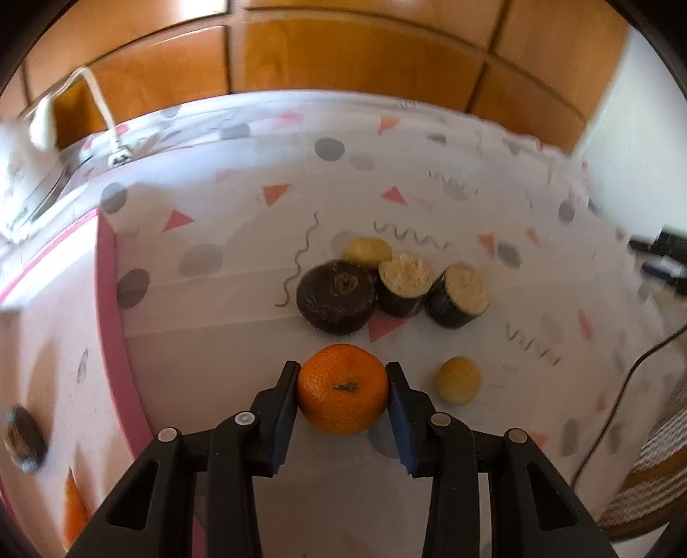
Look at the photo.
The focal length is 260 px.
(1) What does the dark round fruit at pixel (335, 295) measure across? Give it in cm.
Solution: ~4.2 cm
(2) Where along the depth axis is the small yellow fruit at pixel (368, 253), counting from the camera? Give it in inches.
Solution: ~6.1 in
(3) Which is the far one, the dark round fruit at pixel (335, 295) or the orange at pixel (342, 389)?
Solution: the dark round fruit
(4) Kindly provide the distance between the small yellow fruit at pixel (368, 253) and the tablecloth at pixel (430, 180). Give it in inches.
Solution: ~6.0 in
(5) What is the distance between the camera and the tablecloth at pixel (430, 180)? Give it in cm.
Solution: ~24.3 cm
